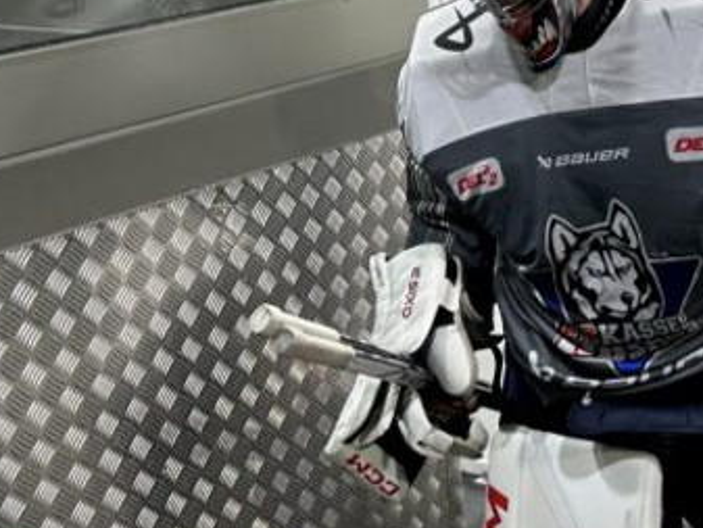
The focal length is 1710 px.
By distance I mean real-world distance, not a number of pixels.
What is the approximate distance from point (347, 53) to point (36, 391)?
87cm

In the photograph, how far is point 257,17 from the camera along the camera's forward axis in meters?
2.81

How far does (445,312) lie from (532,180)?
270 mm

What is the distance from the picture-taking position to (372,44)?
303 cm

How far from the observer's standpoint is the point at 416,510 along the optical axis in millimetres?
3150

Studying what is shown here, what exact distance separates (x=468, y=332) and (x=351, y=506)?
0.54 meters

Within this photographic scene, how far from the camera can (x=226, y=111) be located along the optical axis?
2.73m

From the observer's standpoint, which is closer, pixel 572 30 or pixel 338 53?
pixel 572 30

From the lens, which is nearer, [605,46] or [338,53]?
[605,46]

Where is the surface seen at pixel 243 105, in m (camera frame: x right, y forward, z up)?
(-0.17, 2.76, 0.25)

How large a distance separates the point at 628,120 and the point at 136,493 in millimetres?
933

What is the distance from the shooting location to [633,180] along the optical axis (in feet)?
7.51

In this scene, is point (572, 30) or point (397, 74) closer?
point (572, 30)

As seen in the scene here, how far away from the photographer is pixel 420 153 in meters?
2.48

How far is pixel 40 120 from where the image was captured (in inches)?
95.6

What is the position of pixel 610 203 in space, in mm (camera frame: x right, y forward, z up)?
(351, 2309, 83)

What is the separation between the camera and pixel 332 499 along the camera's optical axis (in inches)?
116

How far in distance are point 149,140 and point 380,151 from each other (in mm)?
567

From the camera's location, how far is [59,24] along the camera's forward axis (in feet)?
10.4

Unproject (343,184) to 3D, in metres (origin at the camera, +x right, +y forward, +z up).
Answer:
(-0.01, 2.96, 0.14)

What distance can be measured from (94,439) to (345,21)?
87 cm
